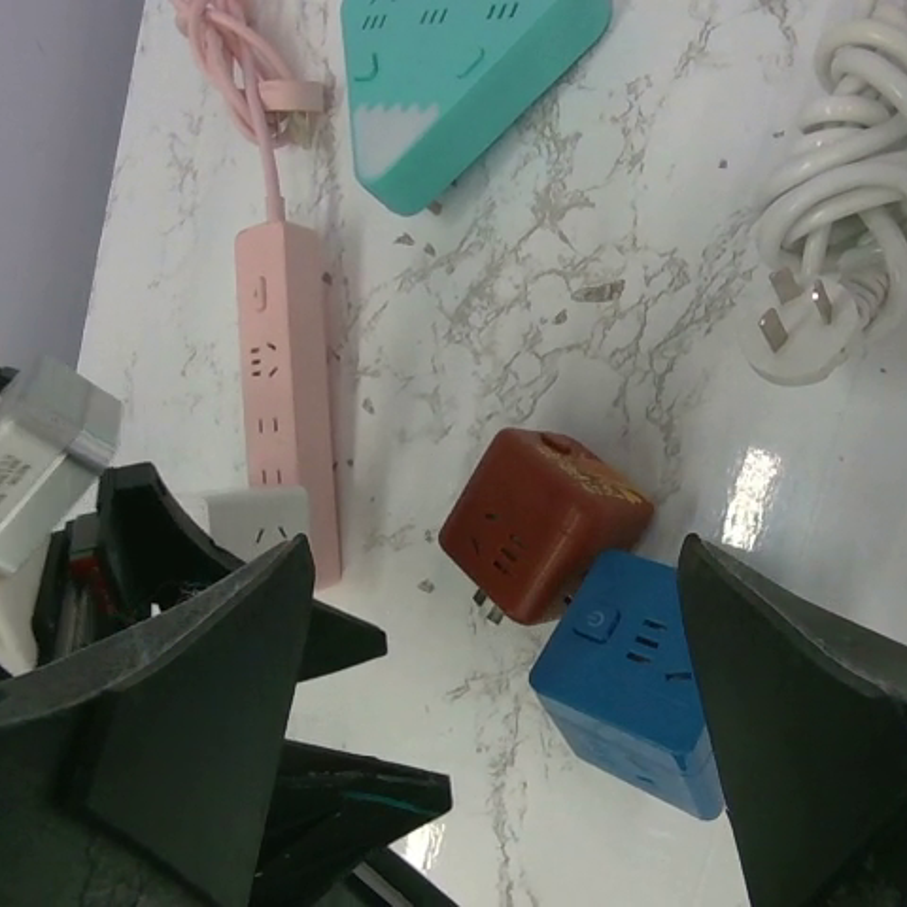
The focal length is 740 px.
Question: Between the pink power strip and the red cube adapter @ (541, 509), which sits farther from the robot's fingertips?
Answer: The pink power strip.

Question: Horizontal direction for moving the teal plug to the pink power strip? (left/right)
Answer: Left.

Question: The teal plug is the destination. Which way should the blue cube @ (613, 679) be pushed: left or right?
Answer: Left.

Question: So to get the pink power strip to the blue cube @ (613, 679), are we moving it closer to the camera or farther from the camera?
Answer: Closer.

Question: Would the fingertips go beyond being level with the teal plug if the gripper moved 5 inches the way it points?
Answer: Nope.

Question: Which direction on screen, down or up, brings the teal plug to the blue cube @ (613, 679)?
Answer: Down.

